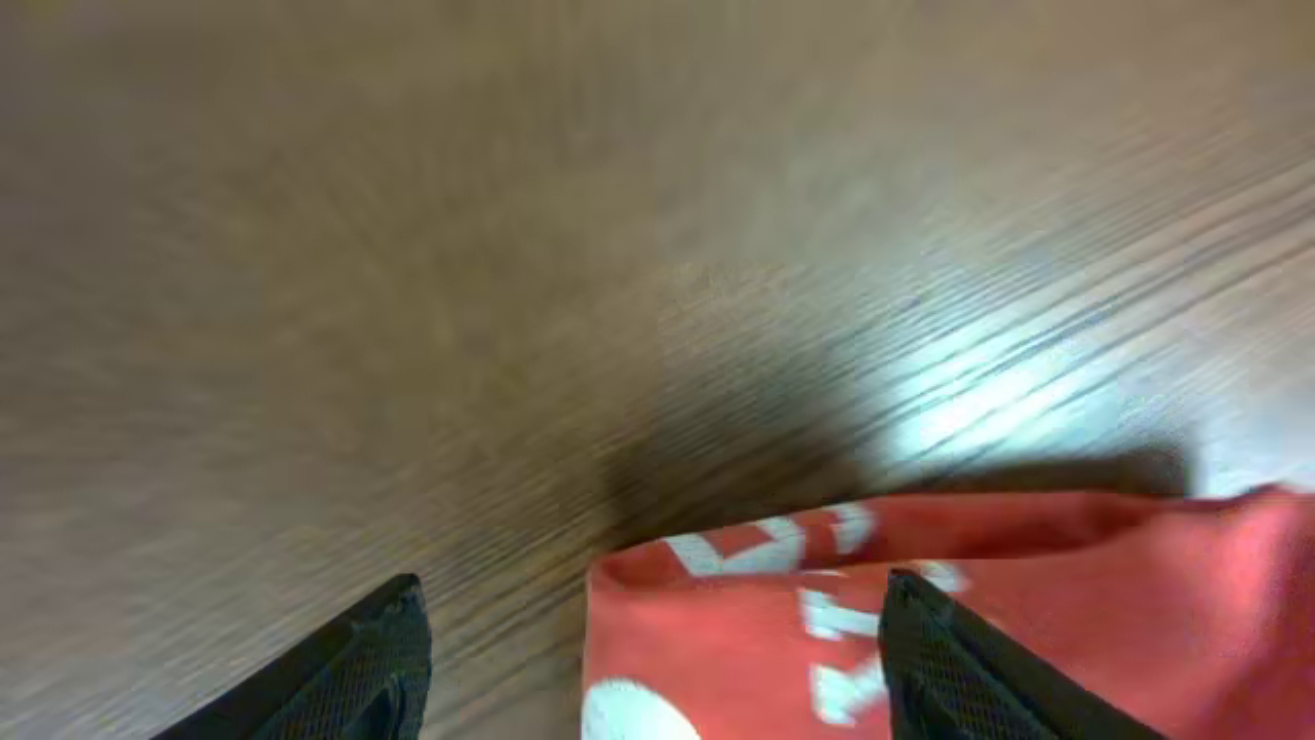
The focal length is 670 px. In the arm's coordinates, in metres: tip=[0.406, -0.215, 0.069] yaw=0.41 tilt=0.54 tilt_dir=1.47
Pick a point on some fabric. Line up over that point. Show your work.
Fabric: pixel (1147, 588)
Going straight down, the gripper lands at: (573, 506)
Gap right in the picture ≈ 0.151 m
Gap up in the picture ≈ -0.023 m
Picture right, in the arm's axes = (cos(yaw), sin(yaw)) = (cos(0.41), sin(0.41)) = (0.917, 0.399)
Picture up, in the arm's axes = (-sin(yaw), cos(yaw)) = (-0.399, 0.917)
Move = gap right · picture right + gap up · picture up = 0.151 · (0.917, 0.399) + (-0.023) · (-0.399, 0.917) = (0.148, 0.039) m
New position = tip + move = (0.406, -0.215) + (0.148, 0.039) = (0.554, -0.176) m
Distance to move = √(0.148² + 0.039²) = 0.153 m
Lined up before moving (within 0.02 m)? 0.153 ≥ 0.02, so no
